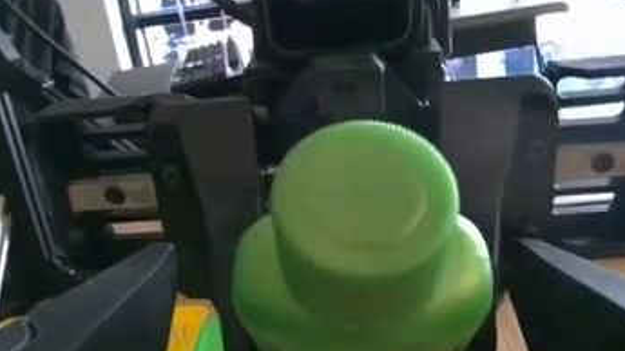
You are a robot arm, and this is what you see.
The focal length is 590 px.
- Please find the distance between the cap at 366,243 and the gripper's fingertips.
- Looks like 44 mm.
